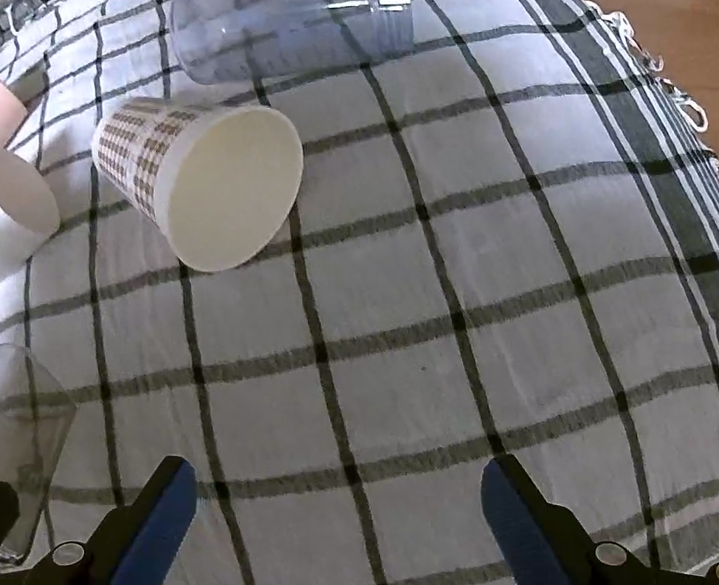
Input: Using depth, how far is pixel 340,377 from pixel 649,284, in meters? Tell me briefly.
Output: The estimated distance from pixel 649,284 to pixel 340,377 is 0.149 m.
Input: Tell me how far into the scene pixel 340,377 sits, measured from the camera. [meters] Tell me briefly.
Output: The range from the camera to pixel 340,377 is 0.187 m.
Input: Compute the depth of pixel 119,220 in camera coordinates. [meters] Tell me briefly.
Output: Measured from the camera, pixel 119,220 is 0.229 m away.
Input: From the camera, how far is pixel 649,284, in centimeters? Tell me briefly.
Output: Pixel 649,284 appears at a camera distance of 18.1 cm.
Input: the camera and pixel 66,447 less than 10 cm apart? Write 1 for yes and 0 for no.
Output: 0
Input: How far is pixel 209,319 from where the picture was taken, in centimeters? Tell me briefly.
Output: From where the picture was taken, pixel 209,319 is about 20.3 cm away.
